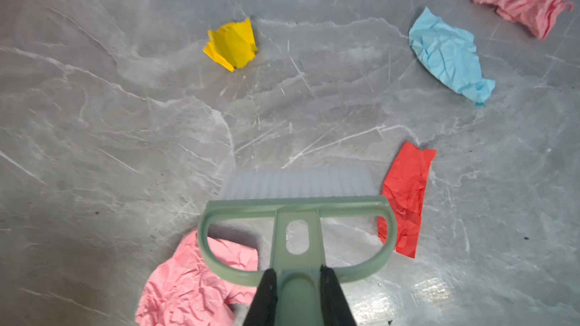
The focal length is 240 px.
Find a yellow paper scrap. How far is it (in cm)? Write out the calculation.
Location: (230, 49)
Opposite edges: (205, 53), (254, 40)
Span in the image = sqrt((254 - 205)^2 + (53 - 40)^2) = 51 px
True span ≈ 5.4 cm
Distance = focal length * true span / span in the image = 240 * 5.4 / 51 = 25.4 cm
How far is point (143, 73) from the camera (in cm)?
28.2
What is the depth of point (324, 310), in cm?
6.9
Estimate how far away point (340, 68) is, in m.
0.24
